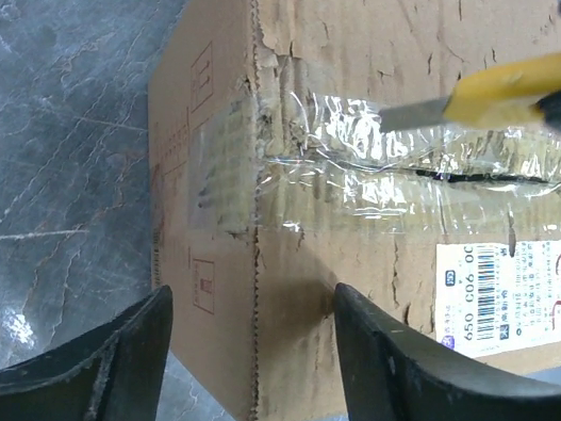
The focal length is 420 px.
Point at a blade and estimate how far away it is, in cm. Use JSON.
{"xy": [416, 115], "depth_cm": 16.5}
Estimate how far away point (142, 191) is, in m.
0.304
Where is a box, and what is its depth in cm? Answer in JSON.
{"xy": [284, 198], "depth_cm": 13.7}
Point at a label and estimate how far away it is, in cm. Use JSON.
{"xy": [501, 302], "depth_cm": 18.8}
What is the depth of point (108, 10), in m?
0.293
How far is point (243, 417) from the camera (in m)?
0.141
